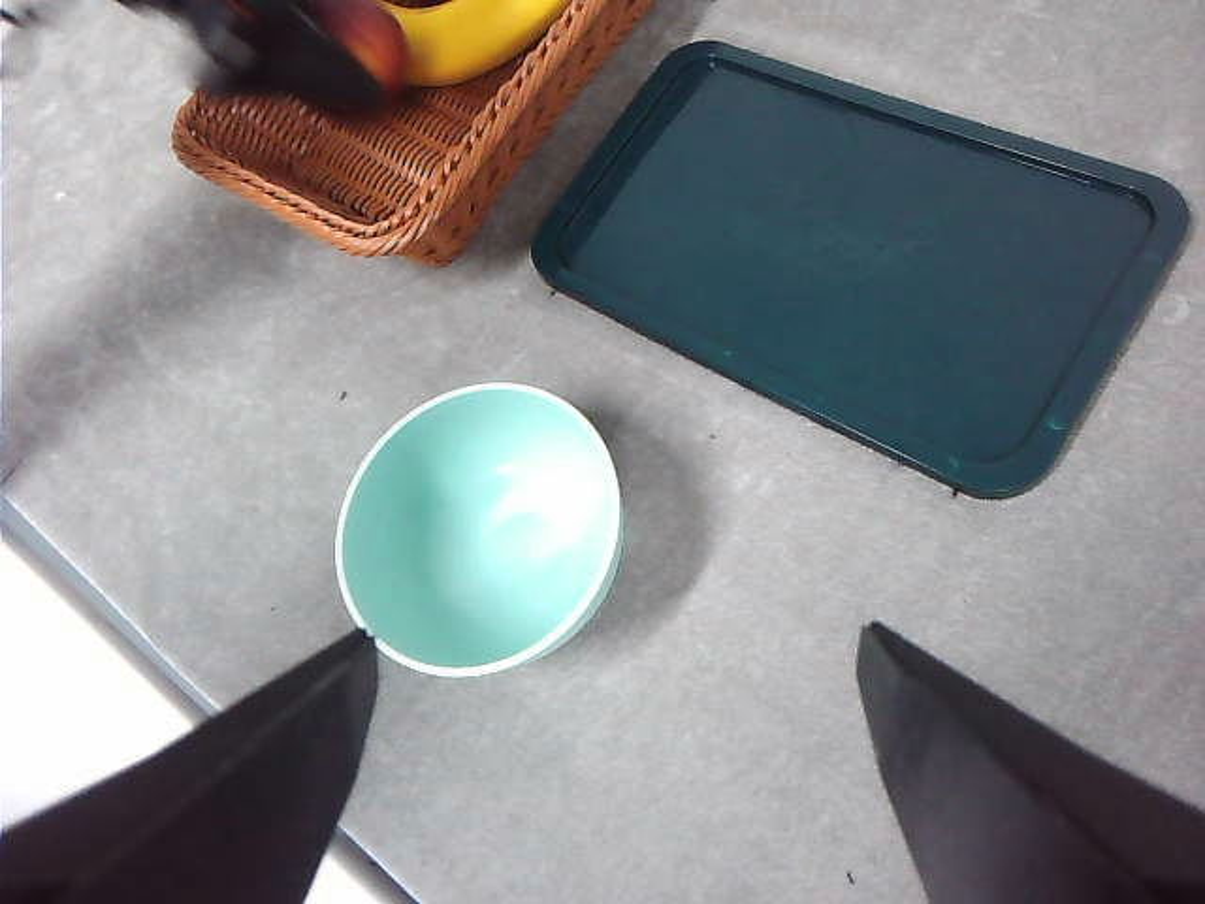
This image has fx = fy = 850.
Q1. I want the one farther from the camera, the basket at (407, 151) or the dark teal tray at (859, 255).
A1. basket

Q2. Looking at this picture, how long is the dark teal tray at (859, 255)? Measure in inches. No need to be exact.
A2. 11

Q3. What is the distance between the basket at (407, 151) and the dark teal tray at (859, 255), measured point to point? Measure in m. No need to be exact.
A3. 0.26

